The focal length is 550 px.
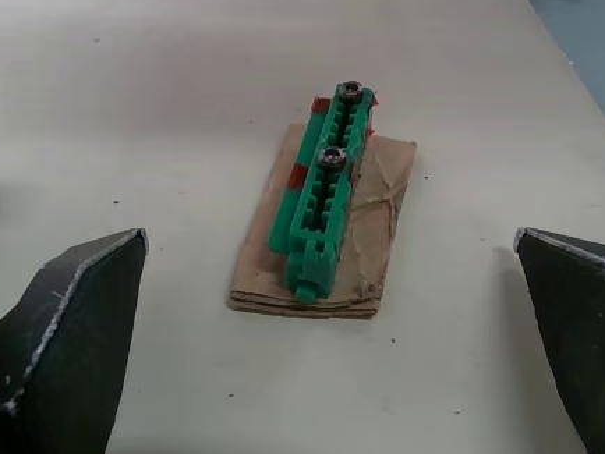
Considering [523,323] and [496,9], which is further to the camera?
[496,9]

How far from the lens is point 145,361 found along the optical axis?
0.09m

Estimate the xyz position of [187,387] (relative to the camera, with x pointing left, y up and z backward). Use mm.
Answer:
(19, -26, -90)

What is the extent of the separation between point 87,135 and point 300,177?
58 mm

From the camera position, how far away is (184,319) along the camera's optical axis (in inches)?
3.88

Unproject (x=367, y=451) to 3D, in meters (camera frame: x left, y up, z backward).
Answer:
(-0.010, -0.034, -0.084)

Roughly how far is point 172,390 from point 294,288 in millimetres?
27

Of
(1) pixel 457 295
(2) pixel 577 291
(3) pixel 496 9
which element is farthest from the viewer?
(3) pixel 496 9

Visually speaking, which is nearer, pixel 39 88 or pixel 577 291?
pixel 577 291

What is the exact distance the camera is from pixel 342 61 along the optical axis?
15.4 centimetres

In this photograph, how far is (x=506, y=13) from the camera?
0.17 m

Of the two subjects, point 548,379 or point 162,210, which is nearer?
point 548,379

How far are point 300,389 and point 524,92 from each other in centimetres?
10.2

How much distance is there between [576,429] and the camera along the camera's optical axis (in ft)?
0.28

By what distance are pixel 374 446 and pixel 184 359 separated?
0.03 meters

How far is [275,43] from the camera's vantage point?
6.26 inches

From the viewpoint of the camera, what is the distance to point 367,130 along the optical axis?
0.12m

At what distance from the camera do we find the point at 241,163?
12.6 cm

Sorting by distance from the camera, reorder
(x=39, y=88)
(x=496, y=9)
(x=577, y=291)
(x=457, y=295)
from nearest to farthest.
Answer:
(x=577, y=291) < (x=457, y=295) < (x=39, y=88) < (x=496, y=9)

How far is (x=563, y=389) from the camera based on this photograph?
0.295 ft

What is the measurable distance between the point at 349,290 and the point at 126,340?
0.04 meters

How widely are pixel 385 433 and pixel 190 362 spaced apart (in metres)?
0.03

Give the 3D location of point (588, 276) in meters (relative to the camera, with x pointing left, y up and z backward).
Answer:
(-0.041, -0.007, -0.080)
